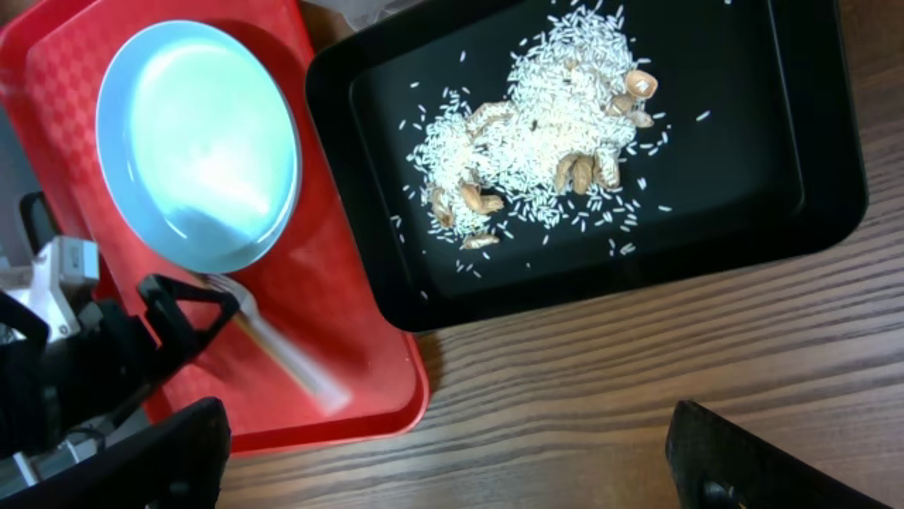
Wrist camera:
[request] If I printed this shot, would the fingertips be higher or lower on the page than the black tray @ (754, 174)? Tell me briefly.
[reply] In the shot, the fingertips appear lower than the black tray @ (754, 174).
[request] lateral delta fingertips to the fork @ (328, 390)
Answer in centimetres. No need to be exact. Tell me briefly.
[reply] Just about 10 cm to the left.
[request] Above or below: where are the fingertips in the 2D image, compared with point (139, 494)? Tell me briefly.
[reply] In the 2D image, the fingertips are above point (139, 494).
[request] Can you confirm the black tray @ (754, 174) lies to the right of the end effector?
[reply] Yep.
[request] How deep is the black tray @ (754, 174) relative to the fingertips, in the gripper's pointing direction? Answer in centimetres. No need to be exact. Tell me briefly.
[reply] The black tray @ (754, 174) is 18 cm ahead.
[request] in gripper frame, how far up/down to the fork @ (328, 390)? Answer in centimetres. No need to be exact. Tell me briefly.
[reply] Move 19 cm down.
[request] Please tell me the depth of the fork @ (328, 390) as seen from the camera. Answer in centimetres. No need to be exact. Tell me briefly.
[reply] About 38 cm from the camera.
